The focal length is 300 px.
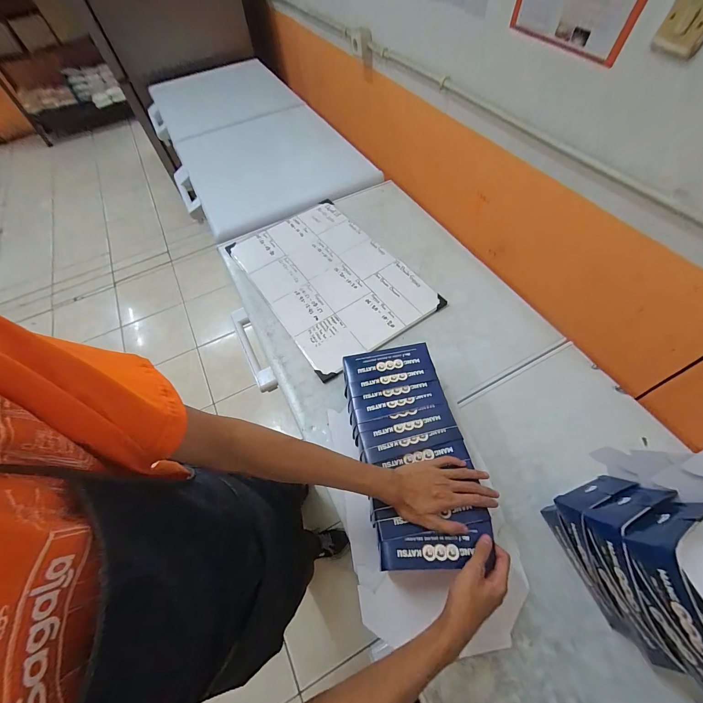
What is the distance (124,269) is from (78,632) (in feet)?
7.69

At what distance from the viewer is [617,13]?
0.58 metres

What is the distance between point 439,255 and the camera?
0.90 metres

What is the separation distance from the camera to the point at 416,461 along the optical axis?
20.18 inches

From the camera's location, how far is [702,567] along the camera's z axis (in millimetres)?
400

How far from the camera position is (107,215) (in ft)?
7.20

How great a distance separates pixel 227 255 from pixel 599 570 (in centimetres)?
108.9

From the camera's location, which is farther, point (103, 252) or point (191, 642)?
point (103, 252)

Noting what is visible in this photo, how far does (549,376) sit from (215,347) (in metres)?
1.66

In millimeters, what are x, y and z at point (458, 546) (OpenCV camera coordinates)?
(158, 289, 450)

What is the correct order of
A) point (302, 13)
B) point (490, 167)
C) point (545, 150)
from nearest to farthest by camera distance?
point (545, 150) → point (490, 167) → point (302, 13)

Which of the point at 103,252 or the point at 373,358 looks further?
the point at 103,252

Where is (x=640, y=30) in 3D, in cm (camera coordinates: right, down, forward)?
(54.8, -60.9, 57.9)

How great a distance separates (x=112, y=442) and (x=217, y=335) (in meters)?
1.67

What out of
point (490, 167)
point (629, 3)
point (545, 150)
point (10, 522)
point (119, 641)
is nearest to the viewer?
point (10, 522)

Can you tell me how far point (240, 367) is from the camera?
5.741ft

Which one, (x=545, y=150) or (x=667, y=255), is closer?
(x=667, y=255)

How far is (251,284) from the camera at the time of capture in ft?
2.82

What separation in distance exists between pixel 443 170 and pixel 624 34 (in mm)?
732

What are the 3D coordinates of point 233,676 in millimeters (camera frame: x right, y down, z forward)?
(-149, 411, 385)

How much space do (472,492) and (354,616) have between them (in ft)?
3.08

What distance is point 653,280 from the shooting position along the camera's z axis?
0.70 meters

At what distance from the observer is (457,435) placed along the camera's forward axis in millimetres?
531
